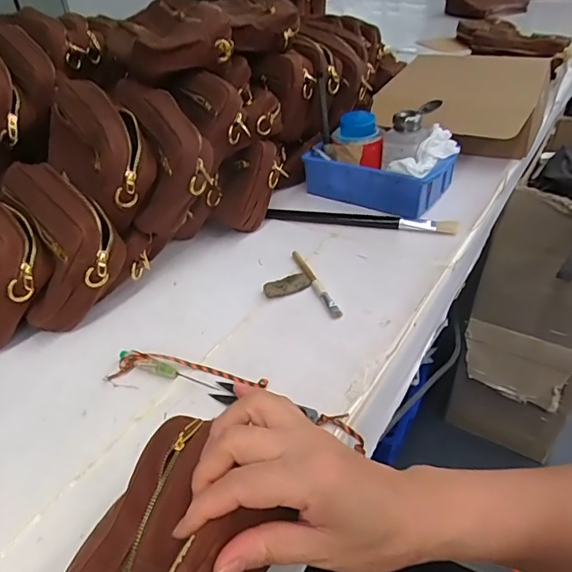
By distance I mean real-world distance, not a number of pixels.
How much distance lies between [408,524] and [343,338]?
0.787ft

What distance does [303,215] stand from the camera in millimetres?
674

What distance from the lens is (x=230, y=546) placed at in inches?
9.35

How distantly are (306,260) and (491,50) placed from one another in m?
0.83

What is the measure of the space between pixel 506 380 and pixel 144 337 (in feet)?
2.77

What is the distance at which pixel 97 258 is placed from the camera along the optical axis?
1.614 ft

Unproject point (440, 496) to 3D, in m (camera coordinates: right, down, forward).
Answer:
(0.086, 0.117, 0.265)

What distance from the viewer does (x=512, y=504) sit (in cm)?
27.6

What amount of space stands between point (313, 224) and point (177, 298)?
22.5cm

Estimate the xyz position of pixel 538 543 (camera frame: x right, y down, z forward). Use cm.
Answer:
(14.9, 15.2, 28.2)

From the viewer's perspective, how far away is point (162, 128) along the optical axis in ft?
1.74

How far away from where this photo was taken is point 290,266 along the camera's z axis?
581 millimetres

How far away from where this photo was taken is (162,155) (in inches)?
20.65

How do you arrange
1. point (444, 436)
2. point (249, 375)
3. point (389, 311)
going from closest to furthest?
point (249, 375) < point (389, 311) < point (444, 436)

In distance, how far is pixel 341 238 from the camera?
0.63 m

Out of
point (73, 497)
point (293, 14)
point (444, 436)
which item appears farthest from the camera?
point (444, 436)

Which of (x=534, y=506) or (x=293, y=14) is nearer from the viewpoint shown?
(x=534, y=506)

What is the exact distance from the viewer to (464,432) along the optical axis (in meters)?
1.22

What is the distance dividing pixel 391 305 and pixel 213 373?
204 millimetres

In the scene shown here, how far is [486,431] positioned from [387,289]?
0.84 m

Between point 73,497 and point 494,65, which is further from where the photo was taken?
point 494,65

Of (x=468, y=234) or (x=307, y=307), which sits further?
(x=468, y=234)

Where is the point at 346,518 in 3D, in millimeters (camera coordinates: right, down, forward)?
(30, 116, 237)
